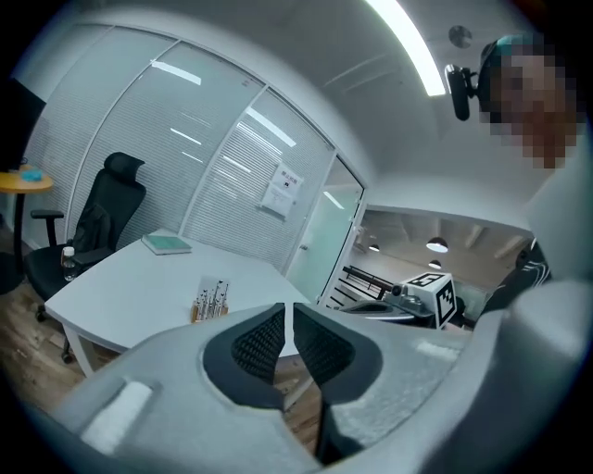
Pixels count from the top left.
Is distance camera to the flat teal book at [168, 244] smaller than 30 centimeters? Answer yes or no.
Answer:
No.
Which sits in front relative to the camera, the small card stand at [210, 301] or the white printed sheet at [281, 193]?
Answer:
The small card stand.
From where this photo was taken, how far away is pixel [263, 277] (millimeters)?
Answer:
954 millimeters.
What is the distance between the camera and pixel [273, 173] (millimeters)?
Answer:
1314 millimeters.
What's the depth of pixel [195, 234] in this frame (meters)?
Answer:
1.028 meters.
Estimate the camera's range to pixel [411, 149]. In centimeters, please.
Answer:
194.9 centimeters.
